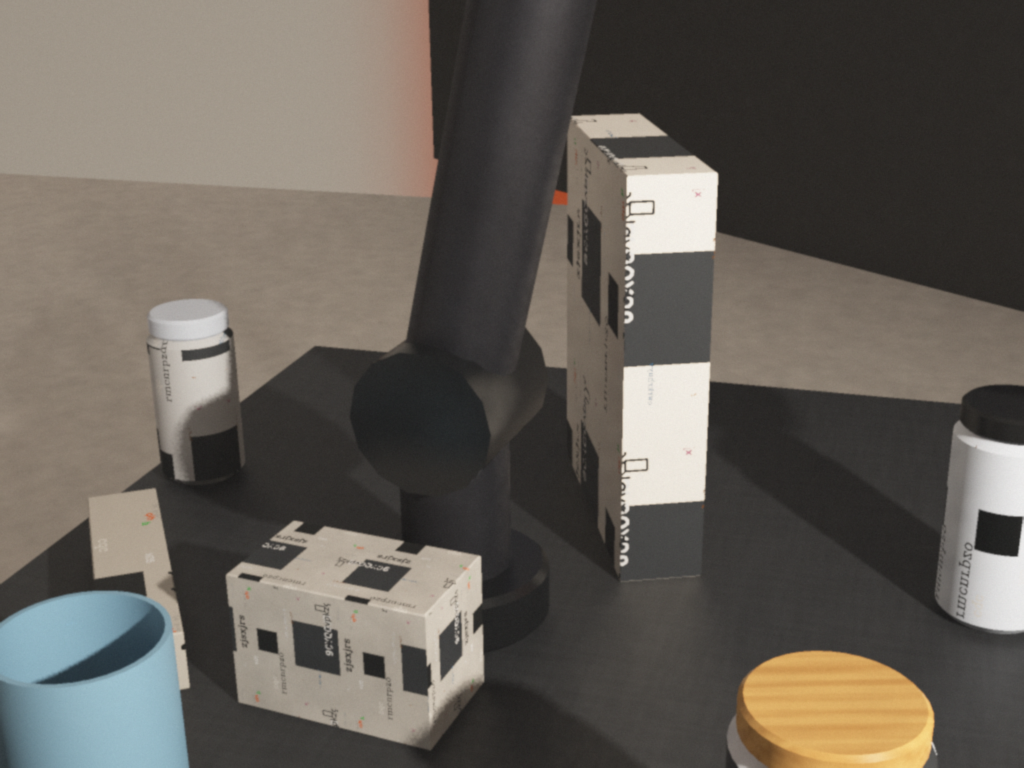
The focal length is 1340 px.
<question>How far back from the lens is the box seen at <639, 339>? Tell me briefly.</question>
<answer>Close to 790 millimeters.</answer>
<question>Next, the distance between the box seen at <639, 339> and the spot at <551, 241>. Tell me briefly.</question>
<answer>That's roughly 3914 millimeters.</answer>
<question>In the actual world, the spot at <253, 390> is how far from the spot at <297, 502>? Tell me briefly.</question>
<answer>About 2445 millimeters.</answer>
